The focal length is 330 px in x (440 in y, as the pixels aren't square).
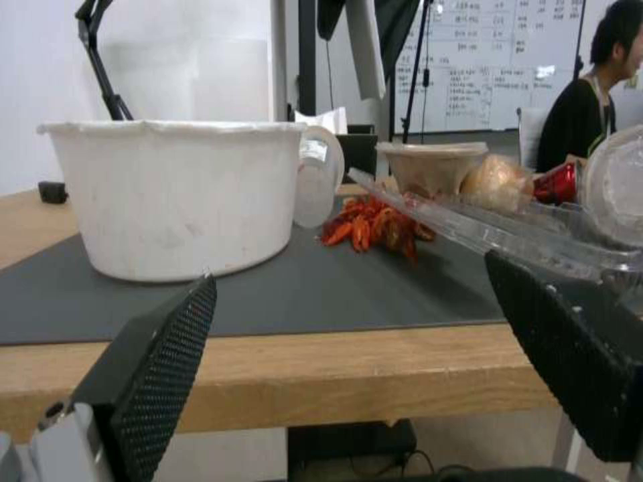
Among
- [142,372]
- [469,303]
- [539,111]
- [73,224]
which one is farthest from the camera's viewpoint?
[539,111]

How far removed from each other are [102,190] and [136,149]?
0.129 feet

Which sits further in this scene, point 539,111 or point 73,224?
point 539,111

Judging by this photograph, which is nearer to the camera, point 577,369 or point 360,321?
point 577,369

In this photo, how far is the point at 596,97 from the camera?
64.62 inches

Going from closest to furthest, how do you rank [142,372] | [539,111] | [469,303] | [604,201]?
[142,372] → [469,303] → [604,201] → [539,111]

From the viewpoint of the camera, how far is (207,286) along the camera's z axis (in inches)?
4.39

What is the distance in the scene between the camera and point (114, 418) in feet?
0.215

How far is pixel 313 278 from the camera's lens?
10.14 inches

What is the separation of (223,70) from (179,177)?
538mm

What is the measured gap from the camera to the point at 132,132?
8.09 inches

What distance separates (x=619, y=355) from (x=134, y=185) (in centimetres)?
24.8

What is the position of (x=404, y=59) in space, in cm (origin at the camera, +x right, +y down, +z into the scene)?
(62.6, -105.1, 244.8)

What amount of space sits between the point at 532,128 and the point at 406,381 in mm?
2221

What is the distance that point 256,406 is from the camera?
0.158 m

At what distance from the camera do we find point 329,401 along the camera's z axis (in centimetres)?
16.0

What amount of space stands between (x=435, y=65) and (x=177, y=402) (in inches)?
109.51

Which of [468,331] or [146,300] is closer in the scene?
[468,331]

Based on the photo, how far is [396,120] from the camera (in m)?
2.555

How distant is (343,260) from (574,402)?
21.7 cm

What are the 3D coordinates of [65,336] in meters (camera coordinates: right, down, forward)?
(-0.150, 0.040, 0.188)

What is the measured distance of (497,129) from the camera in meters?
2.629

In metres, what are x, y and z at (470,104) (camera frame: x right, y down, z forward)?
(1.180, -0.838, 2.572)
